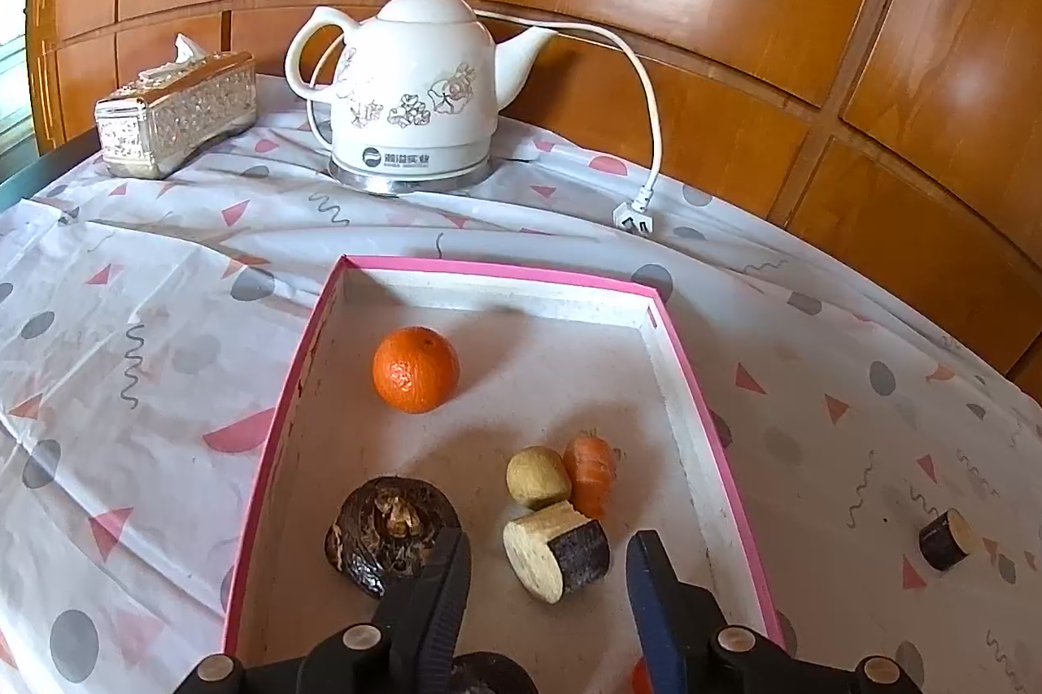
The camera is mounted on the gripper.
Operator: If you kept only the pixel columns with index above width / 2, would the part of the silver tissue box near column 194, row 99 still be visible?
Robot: no
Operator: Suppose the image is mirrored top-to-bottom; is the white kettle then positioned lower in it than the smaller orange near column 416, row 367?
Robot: yes
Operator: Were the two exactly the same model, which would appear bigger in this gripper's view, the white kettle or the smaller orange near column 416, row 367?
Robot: the smaller orange
